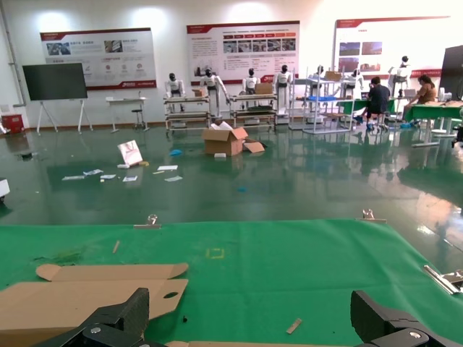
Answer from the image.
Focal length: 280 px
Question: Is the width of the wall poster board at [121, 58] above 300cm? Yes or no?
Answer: No.

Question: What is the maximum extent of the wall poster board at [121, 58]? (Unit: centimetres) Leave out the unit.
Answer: 256.1

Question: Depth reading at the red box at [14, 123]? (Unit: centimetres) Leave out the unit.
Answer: 671.3

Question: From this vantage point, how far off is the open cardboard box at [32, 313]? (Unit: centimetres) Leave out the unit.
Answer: 42.3

